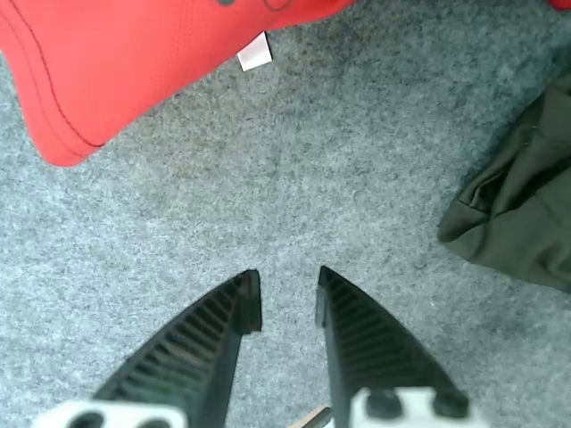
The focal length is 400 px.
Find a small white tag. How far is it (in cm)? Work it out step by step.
Position in the image: (254, 55)
Endpoints: (238, 57), (268, 46)
Span in the image = sqrt((268 - 238)**2 + (57 - 46)**2) = 32 px
Real span ~ 1.4 cm
Distance = focal length * real span / span in the image = 400 * 1.4 / 32 = 17.5 cm
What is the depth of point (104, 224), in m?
0.209
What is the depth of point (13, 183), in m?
0.200
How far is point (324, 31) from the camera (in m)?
0.177
